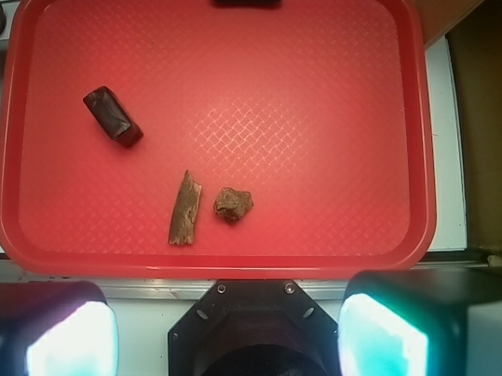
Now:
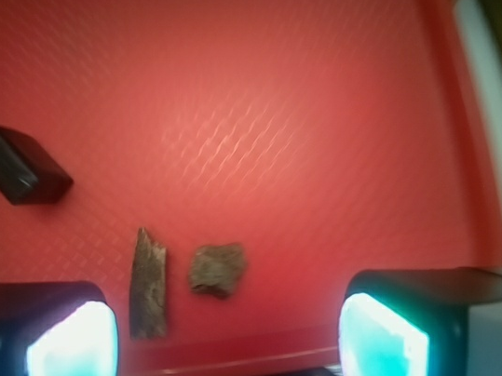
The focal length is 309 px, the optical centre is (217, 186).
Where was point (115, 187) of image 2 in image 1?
[171, 143]
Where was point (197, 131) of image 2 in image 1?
[232, 113]
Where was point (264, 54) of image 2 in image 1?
[285, 67]
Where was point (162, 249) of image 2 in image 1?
[199, 185]
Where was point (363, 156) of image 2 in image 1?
[343, 147]
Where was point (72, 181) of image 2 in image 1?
[142, 134]
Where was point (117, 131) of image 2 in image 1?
[178, 105]
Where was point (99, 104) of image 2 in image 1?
[167, 85]
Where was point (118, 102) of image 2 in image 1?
[181, 86]
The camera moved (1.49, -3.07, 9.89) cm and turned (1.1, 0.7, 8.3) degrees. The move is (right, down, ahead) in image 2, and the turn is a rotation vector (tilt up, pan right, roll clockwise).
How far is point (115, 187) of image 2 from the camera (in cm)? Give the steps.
Same point in image 1: (171, 143)
Lens distortion: small
Without the rotation = (171, 143) rotated by (-1.1, -0.7, -8.3) degrees = (162, 156)
Shift in x = 162 - 115 = 47 px
Pixels from centre = 162 - 217 = -55 px
Depth = (focal length × move right - pixels from centre × move ahead) / shift = (309 × 1.49 - (-55) × 9.89) / 47 = (460.41 - (-543.95)) / 47 = 1004.36 / 47 = 21.4 cm
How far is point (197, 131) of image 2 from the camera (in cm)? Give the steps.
Same point in image 1: (232, 113)
Lens distortion: small
Without the rotation = (232, 113) rotated by (-1.1, -0.7, -8.3) degrees = (218, 118)
Shift in x = 218 - 197 = 21 px
Pixels from centre = 218 - 217 = 1 px
Depth = (focal length × move right - pixels from centre × move ahead) / shift = (309 × 1.49 - 1 × 9.89) / 21 = (460.41 - 9.89) / 21 = 450.52 / 21 = 21.5 cm
